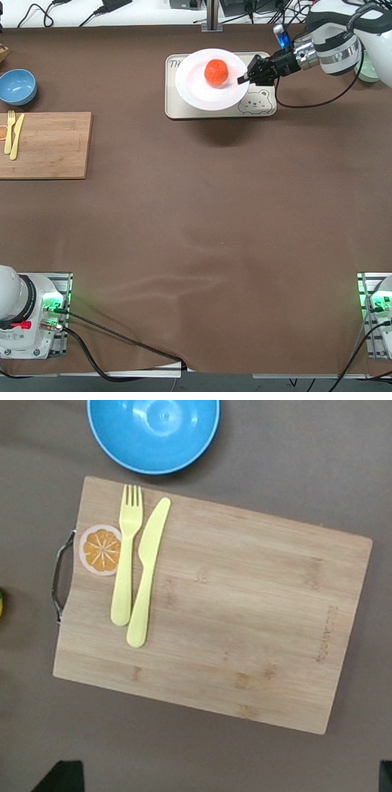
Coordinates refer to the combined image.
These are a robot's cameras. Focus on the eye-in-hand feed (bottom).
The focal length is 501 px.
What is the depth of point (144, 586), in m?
0.56
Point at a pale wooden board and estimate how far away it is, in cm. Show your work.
Location: (235, 615)
Endpoints: (71, 576), (348, 637)
Size in pixels = sqrt((348 - 71)**2 + (637 - 576)**2) = 284 px
Real size ~ 32.2 cm
Depth = focal length * real size / size in pixels = 501 * 32.2 / 284 = 56.8 cm
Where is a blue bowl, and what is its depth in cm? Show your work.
Location: (153, 407)
Endpoints: (87, 406), (219, 406)
Size in pixels = 219 - 87 = 132 px
Real size ~ 13.4 cm
Depth = focal length * real size / size in pixels = 501 * 13.4 / 132 = 50.9 cm
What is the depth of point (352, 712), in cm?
59.8
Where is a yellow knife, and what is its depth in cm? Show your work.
Location: (146, 571)
Endpoints: (133, 647), (158, 502)
Size in pixels = sqrt((158 - 133)**2 + (647 - 502)**2) = 147 px
Real size ~ 16.7 cm
Depth = focal length * real size / size in pixels = 501 * 16.7 / 147 = 56.9 cm
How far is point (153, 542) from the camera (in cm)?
55.5
